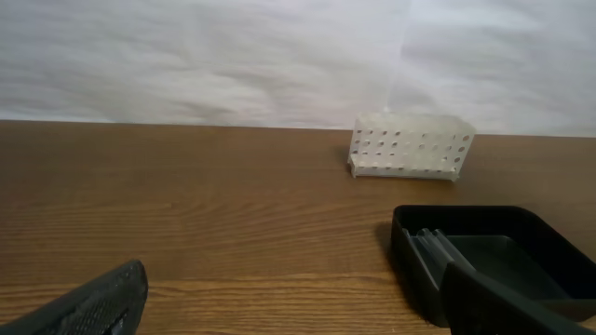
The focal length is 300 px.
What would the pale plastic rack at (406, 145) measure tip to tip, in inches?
Approximately 7.5 inches.
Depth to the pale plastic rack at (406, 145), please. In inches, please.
Approximately 18.7 inches.
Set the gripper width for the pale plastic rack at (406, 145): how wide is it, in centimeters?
Approximately 10.2 centimeters.
